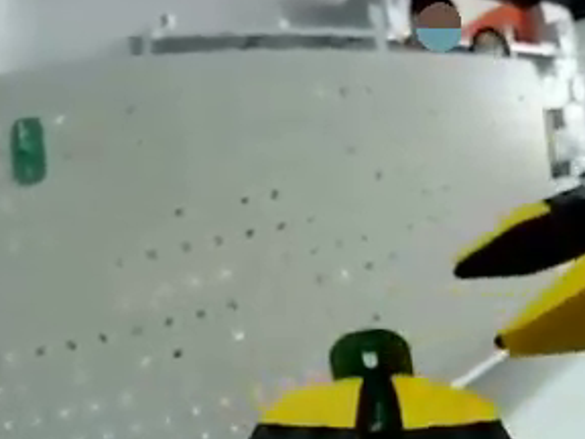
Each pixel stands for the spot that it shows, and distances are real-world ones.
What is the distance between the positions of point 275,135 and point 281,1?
109.68 inches

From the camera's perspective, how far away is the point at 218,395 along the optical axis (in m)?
0.324

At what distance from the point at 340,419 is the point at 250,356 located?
0.261 metres

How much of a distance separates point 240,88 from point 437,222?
0.232 m

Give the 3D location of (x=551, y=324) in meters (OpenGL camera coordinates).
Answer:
(0.063, -0.028, -0.091)

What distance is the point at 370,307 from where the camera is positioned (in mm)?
383

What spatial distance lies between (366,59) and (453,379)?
1.155ft

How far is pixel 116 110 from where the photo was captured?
28.2 centimetres

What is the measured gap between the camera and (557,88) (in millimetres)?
3813

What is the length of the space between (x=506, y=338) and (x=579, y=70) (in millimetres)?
5505

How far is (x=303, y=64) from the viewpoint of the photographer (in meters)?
0.342

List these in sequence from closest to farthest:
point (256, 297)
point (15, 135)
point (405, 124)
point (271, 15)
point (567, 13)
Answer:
point (15, 135) → point (256, 297) → point (405, 124) → point (271, 15) → point (567, 13)

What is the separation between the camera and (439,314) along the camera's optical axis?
42.1 cm

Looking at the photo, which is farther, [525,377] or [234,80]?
[525,377]

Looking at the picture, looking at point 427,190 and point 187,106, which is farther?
point 427,190

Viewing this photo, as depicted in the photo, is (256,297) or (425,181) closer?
(256,297)

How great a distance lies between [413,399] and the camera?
0.092 m

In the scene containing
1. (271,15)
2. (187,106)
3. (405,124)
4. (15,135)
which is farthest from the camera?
(271,15)

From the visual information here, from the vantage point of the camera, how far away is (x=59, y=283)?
0.271 meters

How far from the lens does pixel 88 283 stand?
280 mm

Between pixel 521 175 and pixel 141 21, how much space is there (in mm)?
2579

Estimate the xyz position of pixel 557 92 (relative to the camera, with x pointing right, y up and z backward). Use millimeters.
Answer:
(2781, 1322, -3807)

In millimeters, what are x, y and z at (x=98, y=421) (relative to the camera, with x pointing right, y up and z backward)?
(-154, -155, -282)
